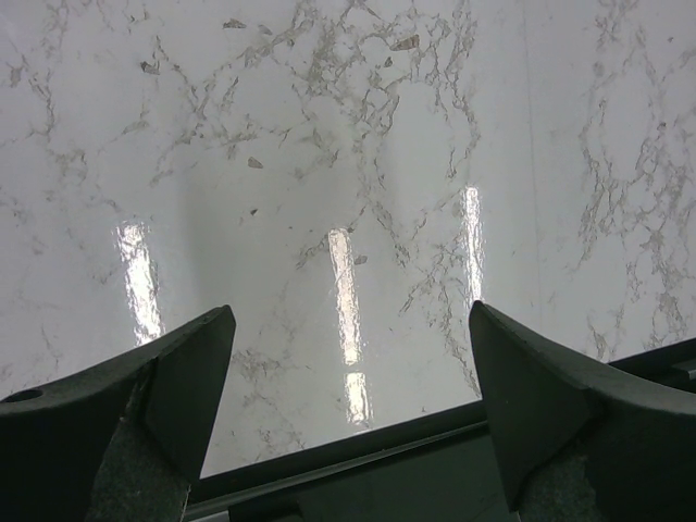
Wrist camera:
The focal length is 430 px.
- depth from camera for point (429, 359)
- 354 mm
- How distant is point (566, 237) from point (286, 275)?
- 258 mm
- How far from the camera would you say point (257, 154) is?
- 294 mm
- Judging from the image, how far is point (673, 327) from point (257, 154)?
- 459 mm
